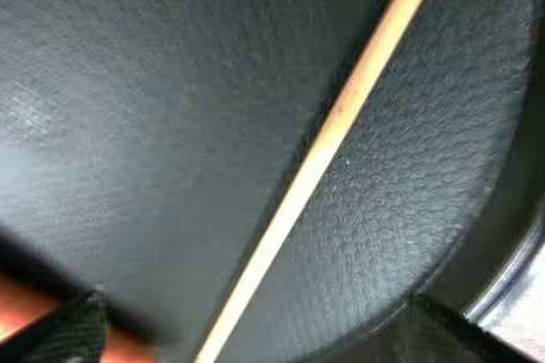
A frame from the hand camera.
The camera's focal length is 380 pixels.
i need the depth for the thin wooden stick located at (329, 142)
About 13.2 centimetres.
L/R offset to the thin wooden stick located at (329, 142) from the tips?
2.6 centimetres right.
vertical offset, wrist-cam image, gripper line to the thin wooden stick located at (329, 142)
2.6 centimetres up.
